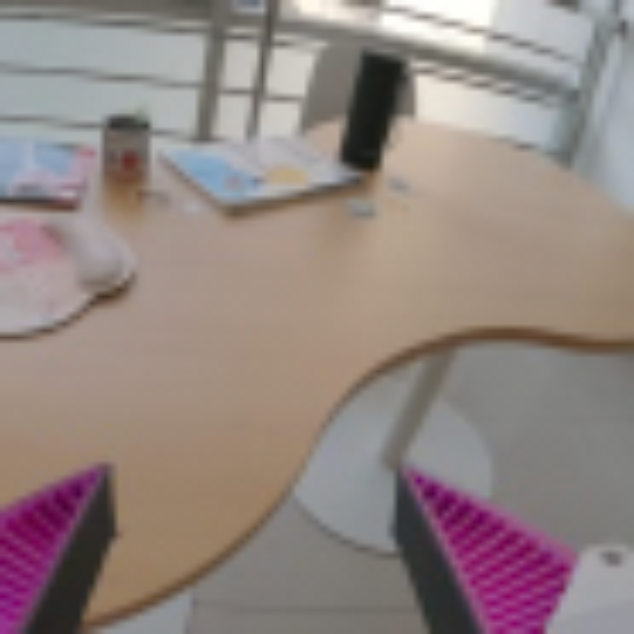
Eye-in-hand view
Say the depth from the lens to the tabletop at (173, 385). 0.544 m
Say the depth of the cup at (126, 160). 0.802 m
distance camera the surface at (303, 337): 0.644 m
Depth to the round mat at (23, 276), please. 0.606 m
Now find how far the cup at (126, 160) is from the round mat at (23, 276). 0.273 m
